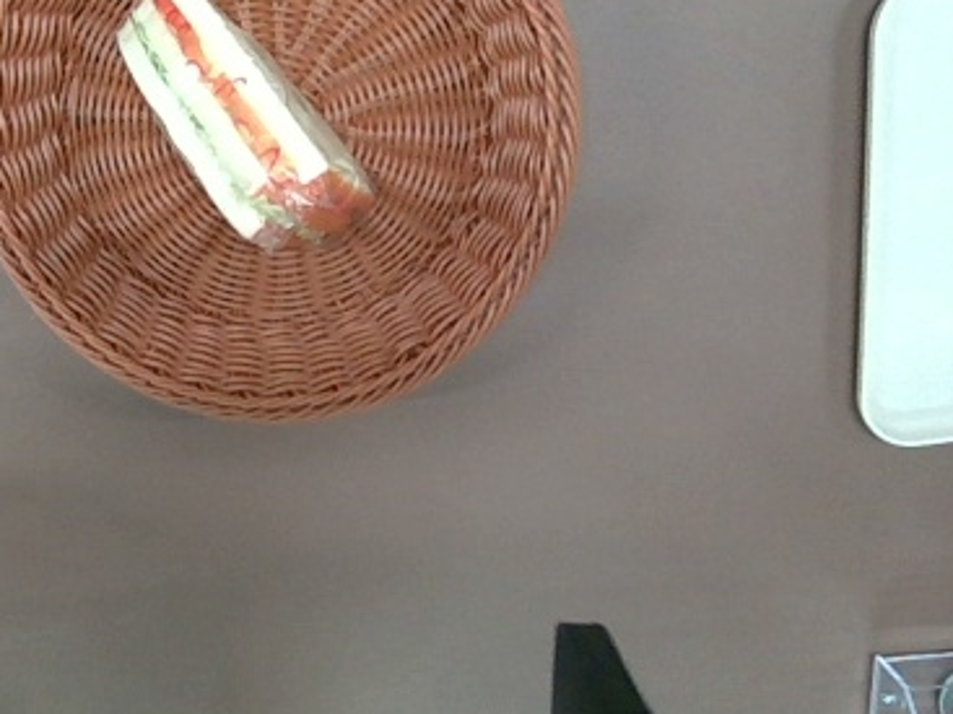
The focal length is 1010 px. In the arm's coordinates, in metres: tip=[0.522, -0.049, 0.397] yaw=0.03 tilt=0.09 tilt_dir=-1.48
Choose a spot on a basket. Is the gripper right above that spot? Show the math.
Basket: pixel (76, 305)
Where the gripper would land: (307, 233)
Error right in the image ~ -0.117 m
Error up in the image ~ -0.031 m
Image right, in the arm's axes = (cos(yaw), sin(yaw)) = (cos(0.03), sin(0.03)) = (1.000, 0.030)
Image up, in the arm's axes = (-sin(yaw), cos(yaw)) = (-0.030, 1.000)
Move = error right * image right + error up * image up = -0.117 * (1.000, 0.030) + (-0.031) * (-0.030, 1.000) = (-0.116, -0.035) m
Target = tip + move = (0.522, -0.049) + (-0.116, -0.035) = (0.406, -0.084) m
Distance to move = sqrt((-0.116)**2 + (-0.035)**2) = 0.121 m
Lined up (within 0.02 m)? 0.121 >= 0.02, so no
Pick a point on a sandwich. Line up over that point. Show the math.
Sandwich: pixel (242, 110)
Where the gripper would land: (307, 233)
Error right in the image ~ -0.025 m
Error up in the image ~ 0.069 m
Image right, in the arm's axes = (cos(yaw), sin(yaw)) = (cos(0.03), sin(0.03)) = (1.000, 0.030)
Image up, in the arm's axes = (-sin(yaw), cos(yaw)) = (-0.030, 1.000)
Move = error right * image right + error up * image up = -0.025 * (1.000, 0.030) + 0.069 * (-0.030, 1.000) = (-0.027, 0.068) m
Target = tip + move = (0.522, -0.049) + (-0.027, 0.068) = (0.495, 0.019) m
Distance to move = sqrt((-0.027)**2 + 0.068**2) = 0.073 m
Lined up already (within 0.02 m)? 0.073 >= 0.02, so no
